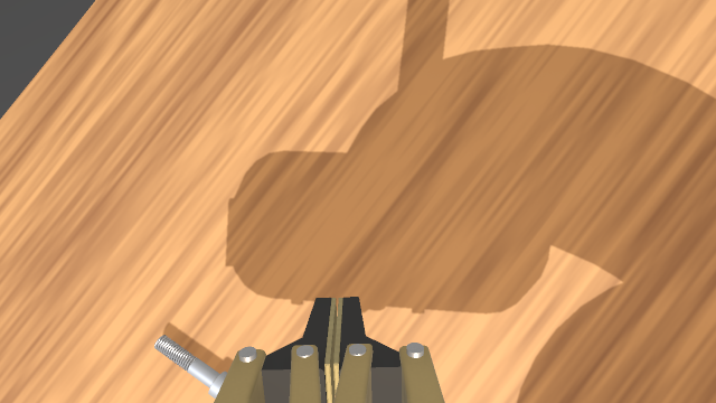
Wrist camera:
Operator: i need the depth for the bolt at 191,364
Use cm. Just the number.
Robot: 17.5
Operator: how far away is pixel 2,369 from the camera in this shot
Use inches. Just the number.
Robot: 7.6
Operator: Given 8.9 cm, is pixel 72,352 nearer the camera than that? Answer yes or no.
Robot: no
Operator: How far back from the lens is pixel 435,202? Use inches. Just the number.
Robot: 7.0
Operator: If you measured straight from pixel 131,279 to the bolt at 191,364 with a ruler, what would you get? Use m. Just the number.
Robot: 0.044
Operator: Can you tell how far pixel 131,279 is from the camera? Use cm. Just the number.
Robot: 19.0
